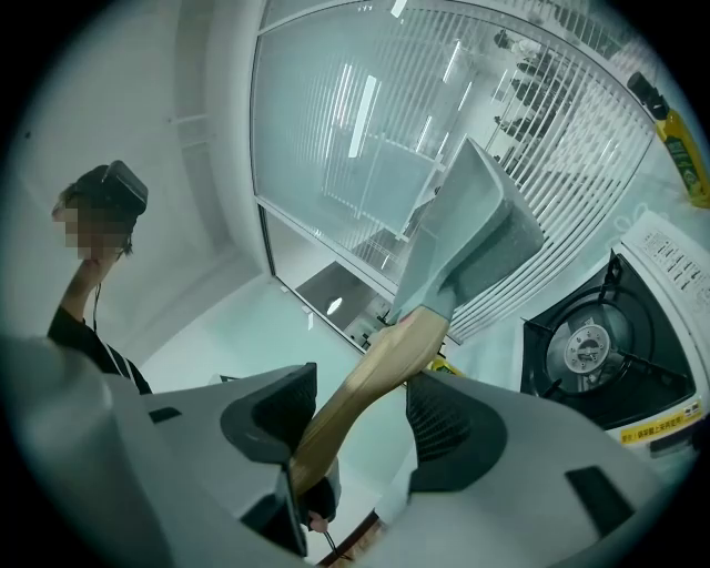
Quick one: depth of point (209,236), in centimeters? Around 167.1 cm.
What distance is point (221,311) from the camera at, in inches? Its depth is about 56.0 in.
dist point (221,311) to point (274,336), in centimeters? Straight line: 65.8 cm.
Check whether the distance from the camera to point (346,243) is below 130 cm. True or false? True.
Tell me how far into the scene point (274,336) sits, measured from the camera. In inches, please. Its depth is about 55.5 in.
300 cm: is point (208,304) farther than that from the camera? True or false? False.
